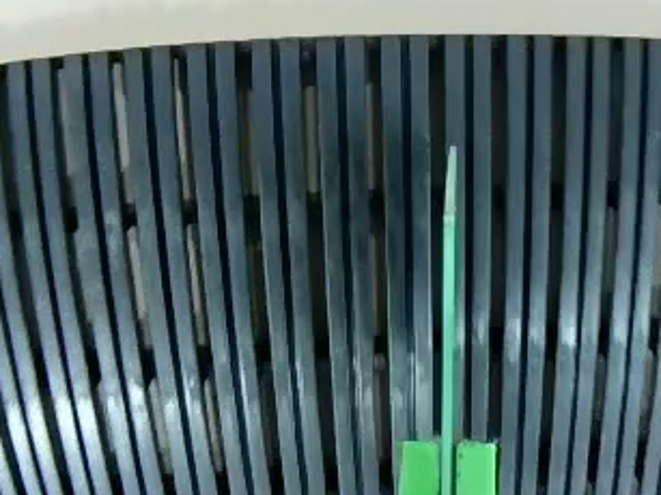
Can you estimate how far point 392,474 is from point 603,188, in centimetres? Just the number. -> 10.3
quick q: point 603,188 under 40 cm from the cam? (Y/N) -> Y
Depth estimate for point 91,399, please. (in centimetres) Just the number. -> 21.1
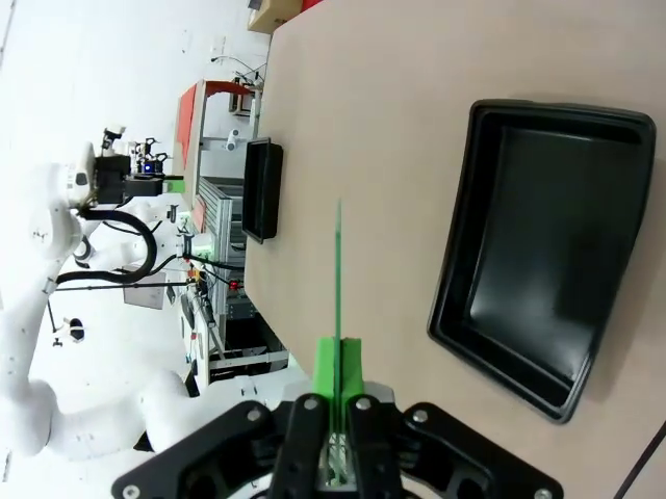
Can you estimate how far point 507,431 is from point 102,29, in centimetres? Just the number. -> 352.0
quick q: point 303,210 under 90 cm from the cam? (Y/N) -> Y
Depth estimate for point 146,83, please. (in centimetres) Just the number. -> 260.6
